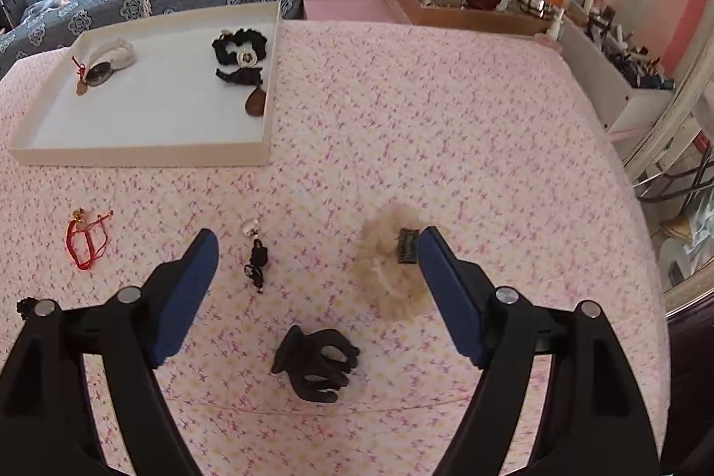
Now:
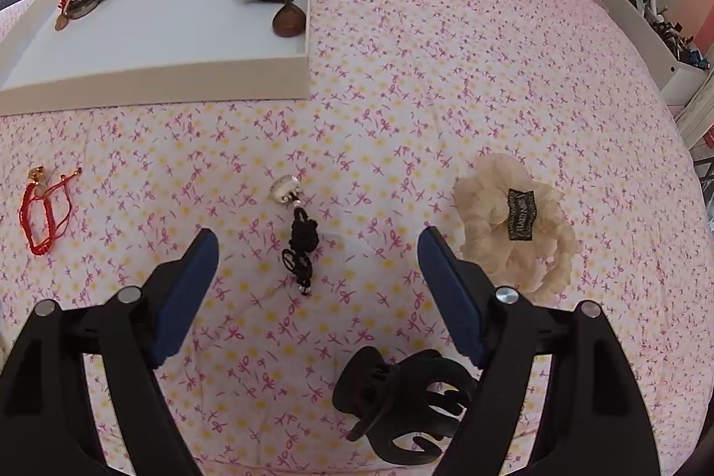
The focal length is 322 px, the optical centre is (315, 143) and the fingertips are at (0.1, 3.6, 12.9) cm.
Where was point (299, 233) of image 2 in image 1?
[256, 254]
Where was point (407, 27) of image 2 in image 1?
[347, 103]
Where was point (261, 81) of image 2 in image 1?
[234, 155]
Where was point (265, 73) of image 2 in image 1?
[236, 150]
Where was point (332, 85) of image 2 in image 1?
[284, 154]
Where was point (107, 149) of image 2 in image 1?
[131, 198]
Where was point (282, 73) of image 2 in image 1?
[249, 150]
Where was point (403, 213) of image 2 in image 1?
[323, 244]
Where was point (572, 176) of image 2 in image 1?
[471, 215]
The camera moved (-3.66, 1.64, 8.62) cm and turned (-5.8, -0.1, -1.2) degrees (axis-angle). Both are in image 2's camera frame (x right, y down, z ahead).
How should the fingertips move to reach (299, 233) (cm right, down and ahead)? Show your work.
Match in image 1: (256, 254)
Lens distortion: too large to triangulate
Estimated depth ~ 13.9 cm
Right of the camera = (x - centre x) * depth / focal length = (299 - 315) * 13.9 / 322 = -0.7 cm
Down from the camera = (y - centre y) * depth / focal length = (233 - 143) * 13.9 / 322 = 3.9 cm
Offset = (right, down, depth) - fingertips = (-0.7, 3.9, 13.9) - (0.1, 3.6, 12.9) = (-0.8, 0.3, 1.0) cm
Between the fingers? maybe
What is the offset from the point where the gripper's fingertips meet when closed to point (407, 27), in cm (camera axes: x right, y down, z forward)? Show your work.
Match in image 1: (347, 103)
Lens distortion: too large to triangulate
Estimated depth ~ 22.8 cm
Right of the camera ~ 7.0 cm
Down from the camera ~ -8.9 cm
Offset = (right, down, depth) - fingertips = (7.0, -8.9, 22.8) - (0.1, 3.6, 12.9) = (6.9, -12.5, 9.9) cm
Between the fingers? no
